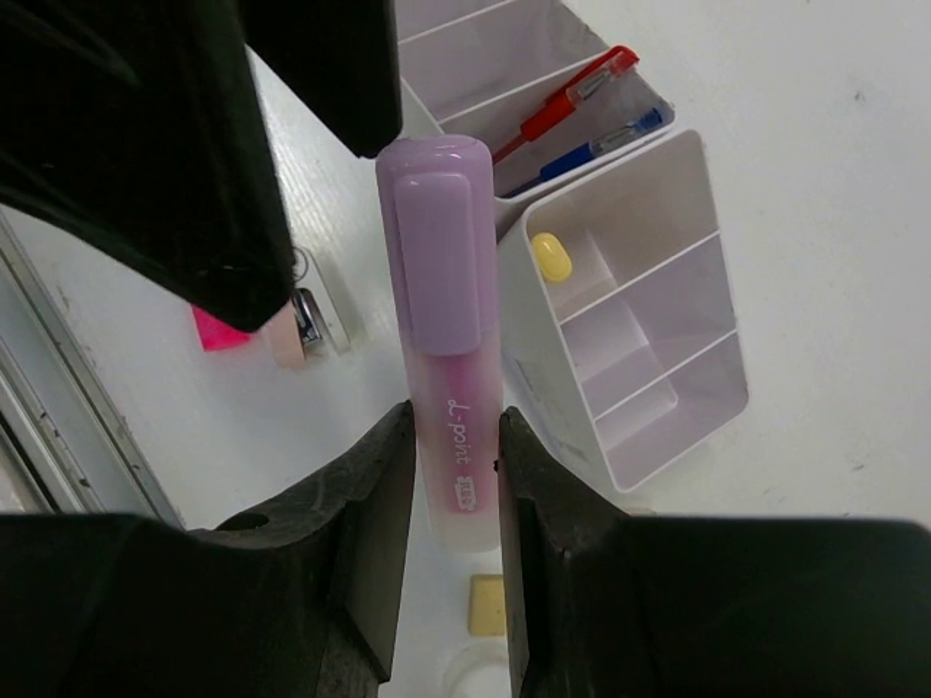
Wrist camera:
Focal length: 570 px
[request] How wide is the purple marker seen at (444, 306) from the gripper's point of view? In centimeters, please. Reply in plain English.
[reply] The real width of the purple marker seen at (444, 306) is roughly 2.2 cm.
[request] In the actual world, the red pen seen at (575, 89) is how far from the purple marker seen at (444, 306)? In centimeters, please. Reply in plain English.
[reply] The Euclidean distance from the red pen seen at (575, 89) to the purple marker seen at (444, 306) measures 19.3 cm.
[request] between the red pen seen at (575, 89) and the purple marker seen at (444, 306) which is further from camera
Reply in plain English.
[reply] Looking at the red pen seen at (575, 89) and the purple marker seen at (444, 306), the one further back is the red pen.
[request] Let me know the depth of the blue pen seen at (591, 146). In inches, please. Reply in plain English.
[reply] The blue pen seen at (591, 146) appears at a camera distance of 10.6 in.
